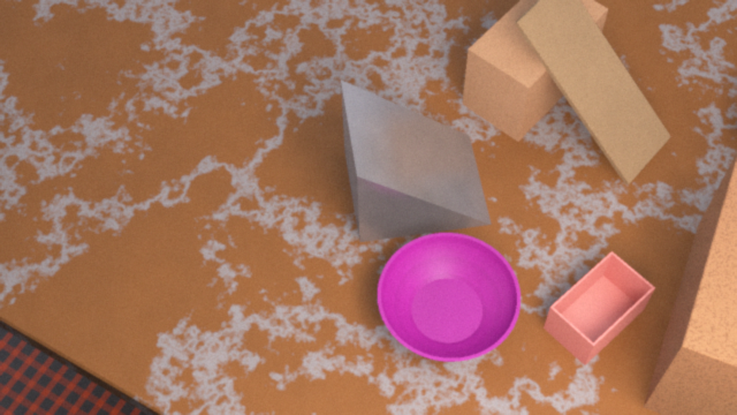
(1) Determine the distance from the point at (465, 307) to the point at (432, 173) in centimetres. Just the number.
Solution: 11.1
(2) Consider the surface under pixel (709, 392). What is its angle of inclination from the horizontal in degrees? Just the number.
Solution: 90
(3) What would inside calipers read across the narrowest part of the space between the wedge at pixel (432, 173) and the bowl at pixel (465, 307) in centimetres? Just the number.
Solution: 1.9
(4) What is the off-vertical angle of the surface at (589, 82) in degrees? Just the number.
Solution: 52
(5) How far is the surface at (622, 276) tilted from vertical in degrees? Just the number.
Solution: 0
